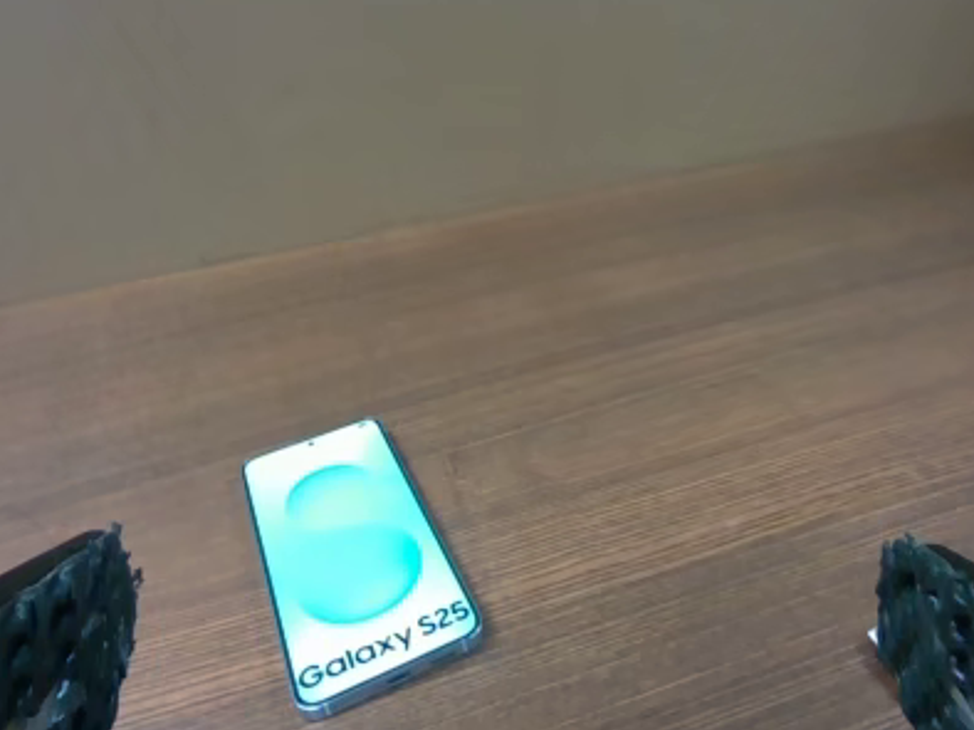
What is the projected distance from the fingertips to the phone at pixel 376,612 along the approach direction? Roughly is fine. ~145 millimetres
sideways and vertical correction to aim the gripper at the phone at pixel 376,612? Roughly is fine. 54 millimetres to the left and 166 millimetres down
